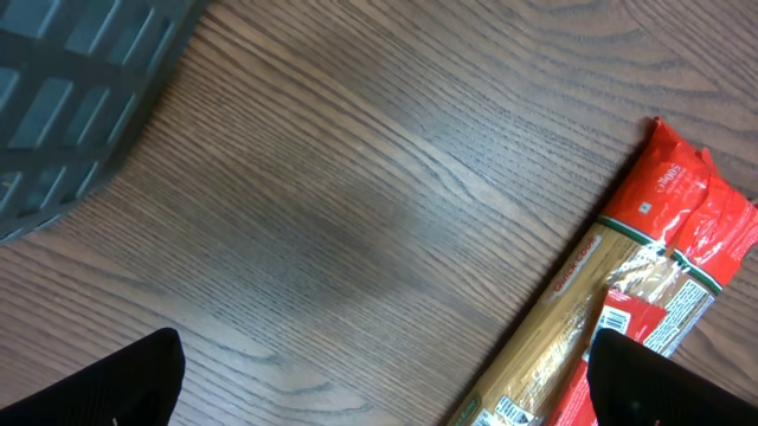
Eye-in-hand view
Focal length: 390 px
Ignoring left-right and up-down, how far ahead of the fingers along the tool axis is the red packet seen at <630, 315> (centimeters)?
9.1cm

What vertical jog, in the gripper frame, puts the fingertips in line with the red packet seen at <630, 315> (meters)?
0.068m down

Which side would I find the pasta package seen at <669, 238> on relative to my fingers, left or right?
right

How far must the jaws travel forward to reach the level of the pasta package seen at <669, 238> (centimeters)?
11.1cm

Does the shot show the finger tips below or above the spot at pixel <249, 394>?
above

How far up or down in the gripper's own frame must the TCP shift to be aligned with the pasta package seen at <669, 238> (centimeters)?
3.1cm down

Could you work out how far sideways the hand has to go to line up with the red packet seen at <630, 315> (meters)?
0.136m right

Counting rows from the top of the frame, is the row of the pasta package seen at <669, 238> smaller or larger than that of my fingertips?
smaller

